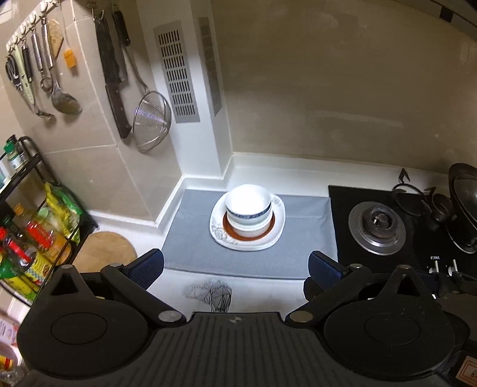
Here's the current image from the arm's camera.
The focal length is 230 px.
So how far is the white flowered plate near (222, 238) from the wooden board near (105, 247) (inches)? 15.7 in
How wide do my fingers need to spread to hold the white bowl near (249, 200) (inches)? 4.7 in
